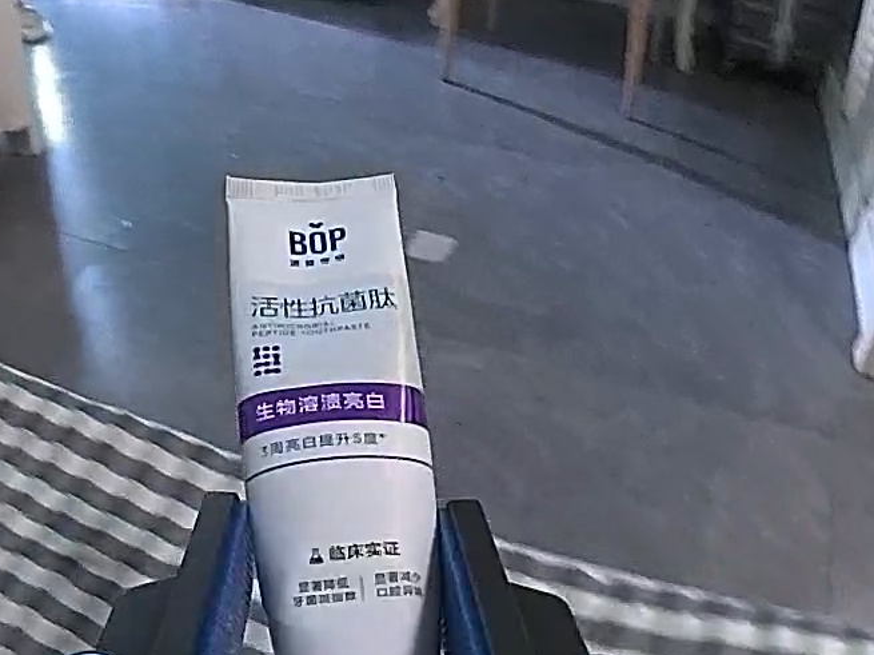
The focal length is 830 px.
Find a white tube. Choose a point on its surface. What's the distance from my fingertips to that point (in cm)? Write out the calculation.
Where the fingertips would meet: pixel (344, 535), depth ≈ 12.9 cm
White tube: pixel (323, 323), depth ≈ 12.2 cm
Ahead = object depth - fingertip depth = 12.2 - 12.9 = -0.7 cm
Right of the fingertips ≈ -0.3 cm
Down from the fingertips ≈ -3.4 cm
Distance = √(ahead² + right² + down²) = √((-0.7)² + (-0.3)² + (-3.4)²) = 3.5 cm
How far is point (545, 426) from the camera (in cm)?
105.0
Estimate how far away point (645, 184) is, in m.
1.532
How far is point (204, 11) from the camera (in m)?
2.431
